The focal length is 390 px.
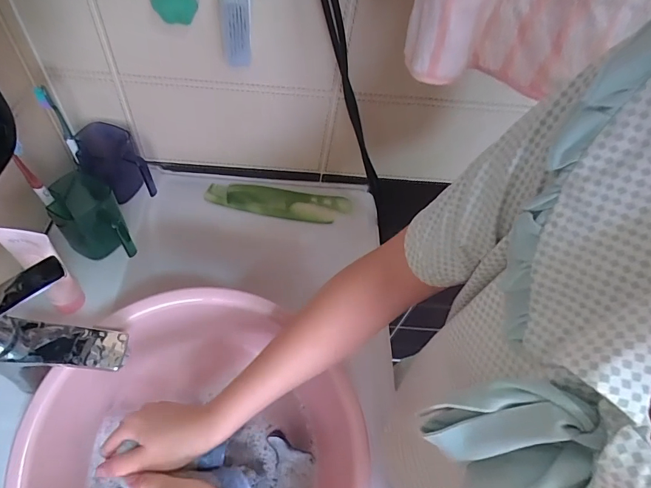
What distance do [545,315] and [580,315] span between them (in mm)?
17

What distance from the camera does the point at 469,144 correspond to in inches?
24.79

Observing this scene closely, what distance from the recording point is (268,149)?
24.83 inches

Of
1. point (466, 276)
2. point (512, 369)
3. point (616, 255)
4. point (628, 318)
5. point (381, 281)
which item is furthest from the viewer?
point (381, 281)

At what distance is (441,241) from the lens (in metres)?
0.298

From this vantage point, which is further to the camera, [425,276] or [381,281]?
[381,281]

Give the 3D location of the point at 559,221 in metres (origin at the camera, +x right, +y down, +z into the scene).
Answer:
(0.116, -0.011, 0.211)

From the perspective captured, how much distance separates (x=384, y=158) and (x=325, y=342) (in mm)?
375

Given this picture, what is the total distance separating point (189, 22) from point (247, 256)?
0.329 meters

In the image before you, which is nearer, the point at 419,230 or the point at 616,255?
the point at 616,255

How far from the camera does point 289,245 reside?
621mm

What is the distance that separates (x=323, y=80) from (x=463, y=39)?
0.276m

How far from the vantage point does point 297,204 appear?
658 millimetres

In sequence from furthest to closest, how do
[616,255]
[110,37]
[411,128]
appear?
[411,128] > [110,37] > [616,255]

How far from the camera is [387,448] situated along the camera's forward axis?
1.255 ft

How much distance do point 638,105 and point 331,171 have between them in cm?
50.3

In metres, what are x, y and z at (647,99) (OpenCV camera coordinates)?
(0.136, -0.062, 0.183)

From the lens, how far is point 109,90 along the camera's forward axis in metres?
0.533

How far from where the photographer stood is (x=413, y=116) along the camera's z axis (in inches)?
22.97

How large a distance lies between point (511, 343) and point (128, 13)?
525mm

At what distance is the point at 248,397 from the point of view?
1.194ft

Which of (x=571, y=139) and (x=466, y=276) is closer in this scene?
(x=571, y=139)

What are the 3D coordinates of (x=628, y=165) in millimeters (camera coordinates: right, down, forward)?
(133, -35, 189)
